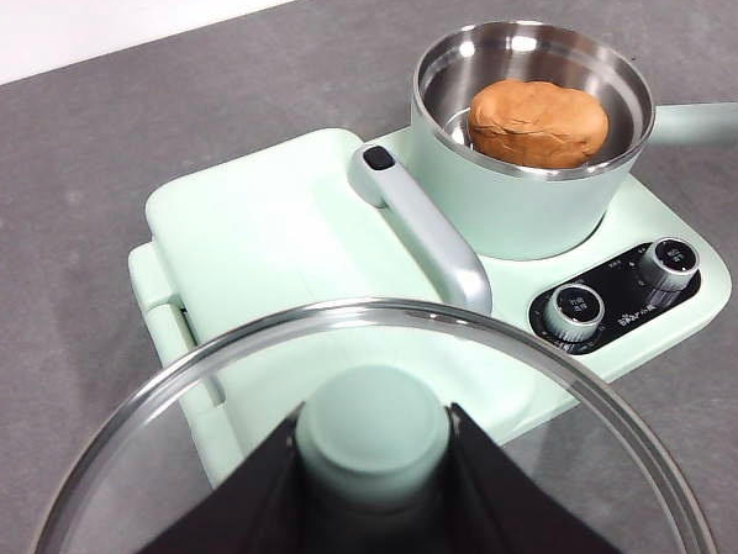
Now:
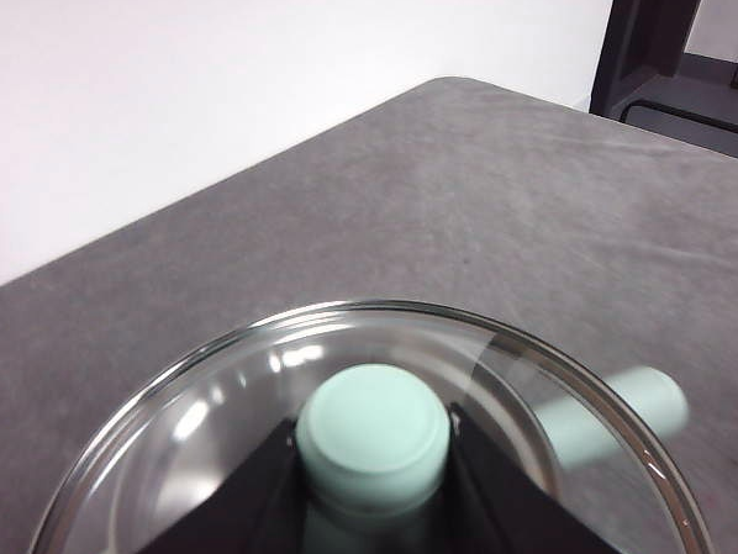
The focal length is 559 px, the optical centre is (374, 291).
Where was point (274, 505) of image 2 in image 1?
on the gripper
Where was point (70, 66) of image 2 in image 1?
out of view
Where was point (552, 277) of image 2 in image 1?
[702, 84]
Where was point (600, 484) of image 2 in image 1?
[679, 213]
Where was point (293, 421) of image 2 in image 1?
on the gripper
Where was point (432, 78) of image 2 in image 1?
out of view
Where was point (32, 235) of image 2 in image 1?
out of view
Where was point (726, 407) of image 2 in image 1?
out of view
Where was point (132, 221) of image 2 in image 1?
out of view
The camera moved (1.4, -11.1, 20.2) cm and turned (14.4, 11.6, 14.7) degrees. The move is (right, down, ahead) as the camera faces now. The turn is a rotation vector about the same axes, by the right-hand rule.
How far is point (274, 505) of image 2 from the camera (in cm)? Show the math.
Match in image 1: it moves with the camera, so can't triangulate
Depth ~ 8.5 cm
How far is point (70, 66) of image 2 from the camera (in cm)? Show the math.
Match in image 1: out of view, so can't triangulate
Depth ~ 46.2 cm
